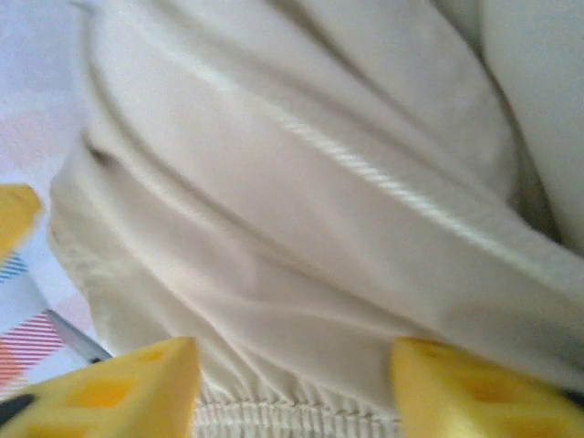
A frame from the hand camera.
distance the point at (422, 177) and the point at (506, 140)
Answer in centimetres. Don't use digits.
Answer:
Two centimetres.
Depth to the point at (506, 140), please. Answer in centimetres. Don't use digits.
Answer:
Seven centimetres.
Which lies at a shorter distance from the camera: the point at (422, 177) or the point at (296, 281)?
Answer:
The point at (422, 177).
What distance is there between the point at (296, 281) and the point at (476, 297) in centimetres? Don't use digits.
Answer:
Five centimetres.
